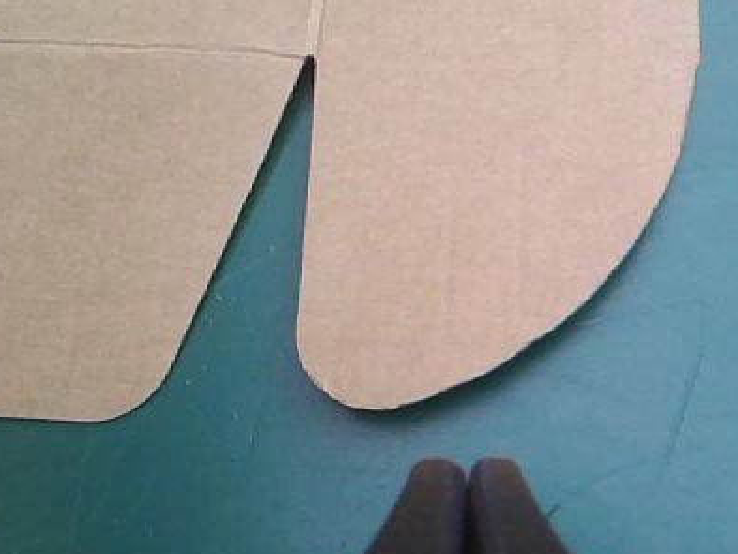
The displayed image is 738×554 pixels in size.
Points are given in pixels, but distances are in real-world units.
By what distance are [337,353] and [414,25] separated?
0.086 meters

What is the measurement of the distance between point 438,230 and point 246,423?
0.205ft

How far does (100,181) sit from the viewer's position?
0.764 ft

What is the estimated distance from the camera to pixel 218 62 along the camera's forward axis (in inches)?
9.36

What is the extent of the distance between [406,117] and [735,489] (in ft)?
0.376

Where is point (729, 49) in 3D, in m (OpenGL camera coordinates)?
(0.089, 0.057, -0.225)

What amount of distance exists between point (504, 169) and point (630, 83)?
3.8 centimetres

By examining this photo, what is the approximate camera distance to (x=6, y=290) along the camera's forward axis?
0.748ft

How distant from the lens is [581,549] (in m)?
0.195

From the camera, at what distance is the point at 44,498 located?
0.706 feet

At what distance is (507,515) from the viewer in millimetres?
100

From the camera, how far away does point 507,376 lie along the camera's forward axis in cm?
20.9

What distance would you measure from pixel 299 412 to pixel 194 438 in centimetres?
2.4

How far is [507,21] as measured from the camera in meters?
0.231

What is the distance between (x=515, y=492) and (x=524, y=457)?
0.100 metres

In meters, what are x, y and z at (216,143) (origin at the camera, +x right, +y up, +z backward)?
(-0.037, 0.033, -0.232)

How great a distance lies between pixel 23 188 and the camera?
23.5 cm

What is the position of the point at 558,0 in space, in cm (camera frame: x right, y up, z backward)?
(4.8, 7.0, -23.1)
